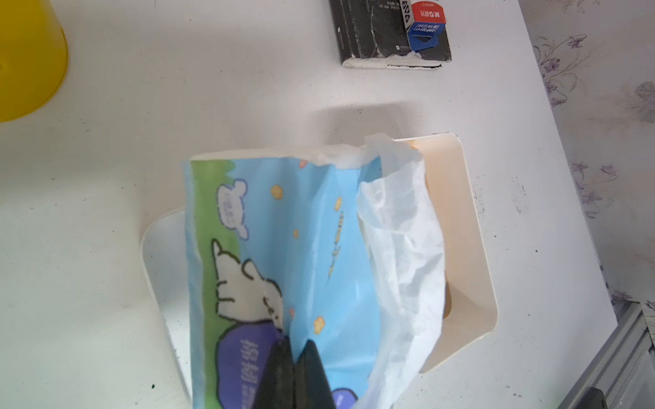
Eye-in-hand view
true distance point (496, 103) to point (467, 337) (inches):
12
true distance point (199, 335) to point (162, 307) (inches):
5
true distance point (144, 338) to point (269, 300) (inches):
6
